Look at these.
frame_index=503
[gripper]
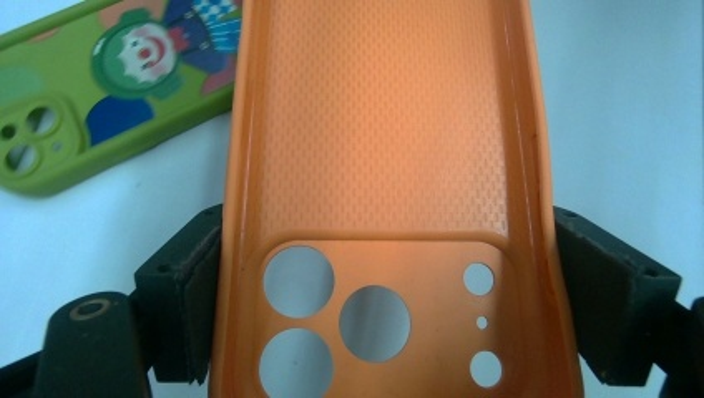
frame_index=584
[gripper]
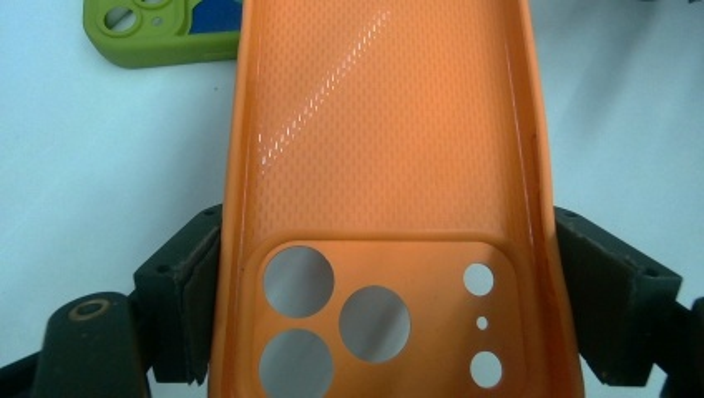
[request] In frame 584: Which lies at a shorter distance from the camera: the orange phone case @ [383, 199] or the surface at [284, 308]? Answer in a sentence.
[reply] The orange phone case @ [383, 199] is closer to the camera.
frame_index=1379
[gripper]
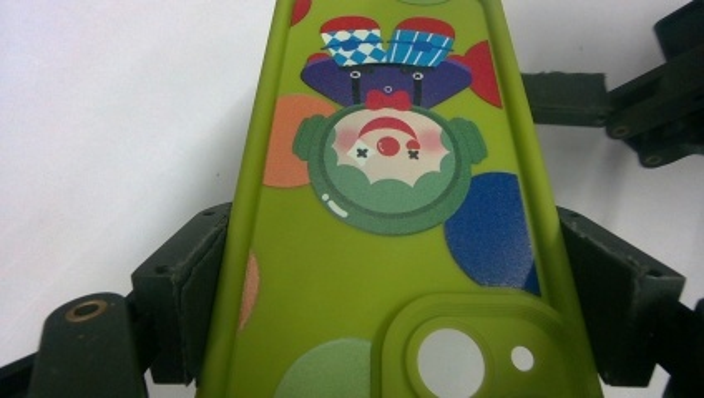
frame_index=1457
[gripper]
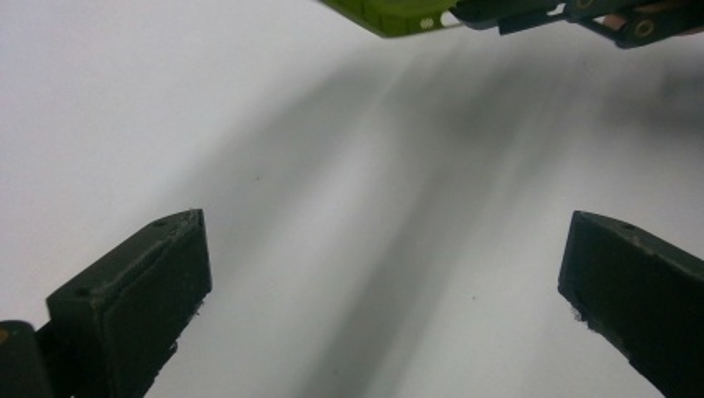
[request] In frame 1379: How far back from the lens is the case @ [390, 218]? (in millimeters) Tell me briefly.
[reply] Approximately 77 millimetres.
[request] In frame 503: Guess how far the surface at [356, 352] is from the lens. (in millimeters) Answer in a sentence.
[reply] It's about 150 millimetres away.
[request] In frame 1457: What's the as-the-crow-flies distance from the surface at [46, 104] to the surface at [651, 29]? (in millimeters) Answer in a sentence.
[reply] I get 303 millimetres.
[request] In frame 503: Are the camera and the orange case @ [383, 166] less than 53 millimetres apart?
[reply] no
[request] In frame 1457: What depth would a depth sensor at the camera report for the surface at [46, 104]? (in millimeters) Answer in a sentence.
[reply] The depth is 212 millimetres.
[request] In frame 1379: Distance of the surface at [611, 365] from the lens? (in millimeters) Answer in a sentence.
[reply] I'd estimate 63 millimetres.
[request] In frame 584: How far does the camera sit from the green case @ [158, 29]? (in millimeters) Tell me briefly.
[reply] Approximately 148 millimetres.
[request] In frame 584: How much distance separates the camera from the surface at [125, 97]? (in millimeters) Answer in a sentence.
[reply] It's 152 millimetres away.
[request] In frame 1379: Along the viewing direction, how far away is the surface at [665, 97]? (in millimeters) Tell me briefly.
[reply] Close to 127 millimetres.
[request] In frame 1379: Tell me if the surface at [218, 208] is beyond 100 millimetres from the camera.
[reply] no
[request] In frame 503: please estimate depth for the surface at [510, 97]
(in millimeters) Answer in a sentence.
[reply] The camera is 89 millimetres from the surface at [510, 97].
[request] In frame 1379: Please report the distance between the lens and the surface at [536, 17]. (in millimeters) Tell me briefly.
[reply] About 225 millimetres.
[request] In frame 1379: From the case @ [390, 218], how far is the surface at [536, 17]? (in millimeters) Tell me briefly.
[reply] 219 millimetres or so.
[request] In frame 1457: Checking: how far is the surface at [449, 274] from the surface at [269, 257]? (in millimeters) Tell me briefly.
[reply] Close to 88 millimetres.
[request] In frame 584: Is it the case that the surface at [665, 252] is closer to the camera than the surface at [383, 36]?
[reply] no
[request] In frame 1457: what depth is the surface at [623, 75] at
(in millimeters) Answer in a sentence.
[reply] Its depth is about 239 millimetres.
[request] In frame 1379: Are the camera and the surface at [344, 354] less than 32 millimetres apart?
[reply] no
